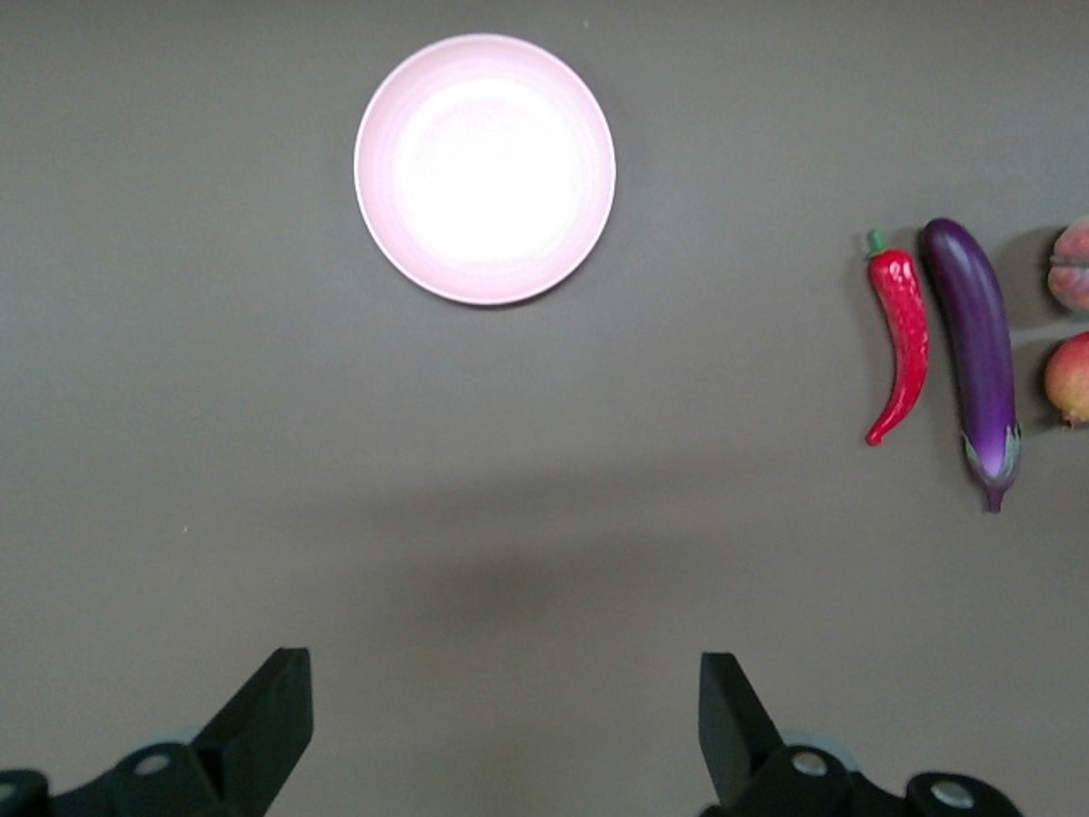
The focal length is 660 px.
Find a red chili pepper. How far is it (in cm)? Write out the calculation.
Position in the image: (900, 348)
Edges: (898, 424), (899, 249)
Span in pixels = sqrt((899 - 898)^2 + (424 - 249)^2) = 175 px
True span ≈ 14.2 cm
Depth = focal length * true span / span in pixels = 660 * 14.2 / 175 = 53.6 cm
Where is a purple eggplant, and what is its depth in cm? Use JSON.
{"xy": [975, 351], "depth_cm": 52.5}
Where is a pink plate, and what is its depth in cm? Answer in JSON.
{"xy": [487, 169], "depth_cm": 51.3}
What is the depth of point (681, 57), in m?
0.516
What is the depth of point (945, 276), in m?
0.521
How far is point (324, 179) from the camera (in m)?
0.517
